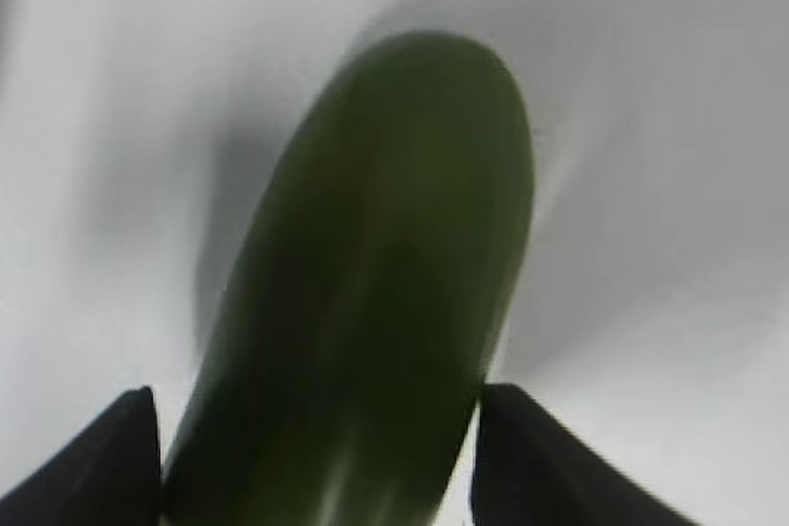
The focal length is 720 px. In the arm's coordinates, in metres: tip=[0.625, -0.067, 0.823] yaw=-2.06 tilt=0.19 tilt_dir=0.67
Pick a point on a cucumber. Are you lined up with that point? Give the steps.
Cucumber: pixel (365, 329)
Where the gripper would land: (317, 438)
Offset right in the image ~ 0.008 m
Offset up in the image ~ 0.023 m
Image right, in the arm's axes = (cos(yaw), sin(yaw)) = (cos(-2.06), sin(-2.06)) = (-0.470, -0.883)
Image up, in the arm's axes = (-sin(yaw), cos(yaw)) = (0.883, -0.470)
Move = offset right * image right + offset up * image up = 0.008 * (-0.470, -0.883) + 0.023 * (0.883, -0.470) = (0.017, -0.018) m
Goal = tip + move = (0.625, -0.067) + (0.017, -0.018) = (0.642, -0.085) m
Length of the move = sqrt(0.017**2 + (-0.018)**2) = 0.025 m
Lined up (within 0.02 m)? 0.025 >= 0.02, so no
